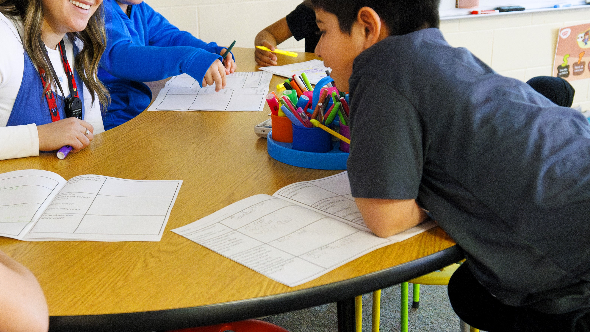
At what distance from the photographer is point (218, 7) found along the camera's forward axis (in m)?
3.15

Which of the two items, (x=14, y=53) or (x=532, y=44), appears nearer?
(x=14, y=53)

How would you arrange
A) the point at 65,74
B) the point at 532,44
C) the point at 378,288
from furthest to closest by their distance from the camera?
the point at 532,44 > the point at 65,74 > the point at 378,288

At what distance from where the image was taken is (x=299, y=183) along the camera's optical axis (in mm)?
1299

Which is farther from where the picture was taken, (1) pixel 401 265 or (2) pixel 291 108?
(2) pixel 291 108

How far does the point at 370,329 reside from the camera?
204 cm

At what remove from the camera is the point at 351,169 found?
1085 mm

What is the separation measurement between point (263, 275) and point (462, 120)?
1.14 feet

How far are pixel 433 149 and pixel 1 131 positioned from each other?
2.88 ft

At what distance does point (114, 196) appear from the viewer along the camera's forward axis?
4.05 feet

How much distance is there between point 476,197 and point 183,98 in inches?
45.2

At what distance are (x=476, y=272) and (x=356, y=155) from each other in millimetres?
238

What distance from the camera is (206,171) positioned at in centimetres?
138

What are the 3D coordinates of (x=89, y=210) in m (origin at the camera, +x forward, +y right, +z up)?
(1.17, -0.34, -0.07)

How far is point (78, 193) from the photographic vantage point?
4.07ft

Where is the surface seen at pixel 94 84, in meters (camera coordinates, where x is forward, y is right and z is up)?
(1.94, -0.54, 0.22)

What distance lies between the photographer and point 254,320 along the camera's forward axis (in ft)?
4.98

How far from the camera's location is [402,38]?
43.1 inches

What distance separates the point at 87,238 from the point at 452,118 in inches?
21.6

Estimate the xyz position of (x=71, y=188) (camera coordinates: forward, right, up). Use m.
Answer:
(1.27, -0.40, -0.04)

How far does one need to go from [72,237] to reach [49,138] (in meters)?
0.48

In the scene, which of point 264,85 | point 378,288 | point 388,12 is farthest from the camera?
point 264,85

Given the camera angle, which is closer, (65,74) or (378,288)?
(378,288)
